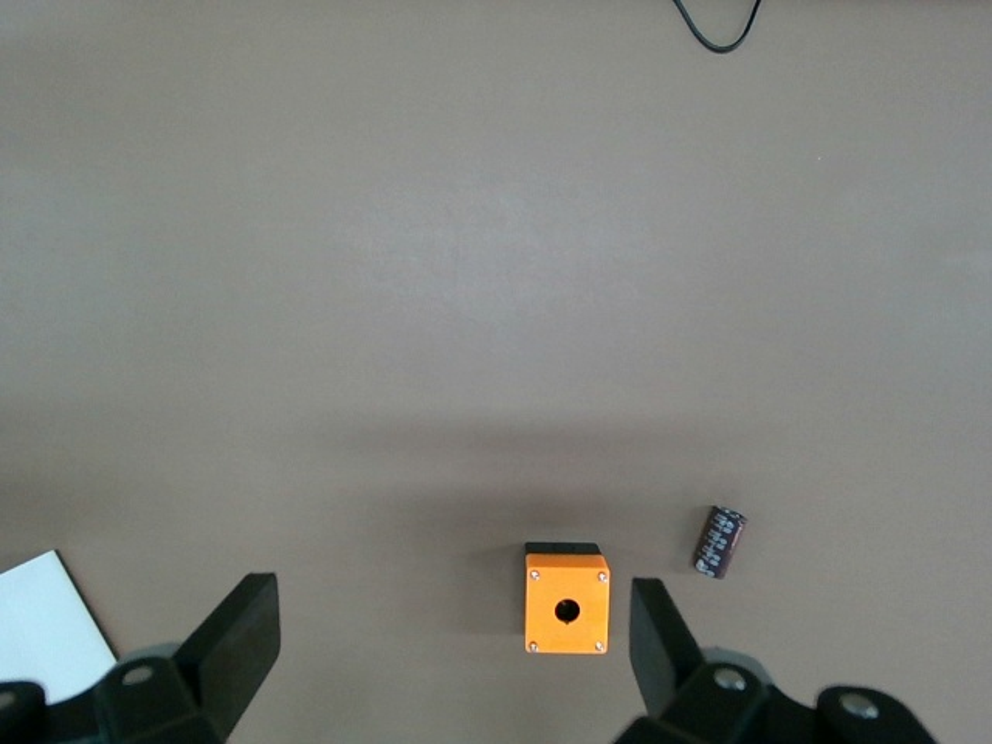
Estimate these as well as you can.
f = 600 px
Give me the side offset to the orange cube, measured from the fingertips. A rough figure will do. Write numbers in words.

right eight centimetres

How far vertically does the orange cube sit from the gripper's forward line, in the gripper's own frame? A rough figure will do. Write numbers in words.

down nineteen centimetres

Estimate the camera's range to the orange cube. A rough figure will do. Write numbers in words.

fifty-four centimetres

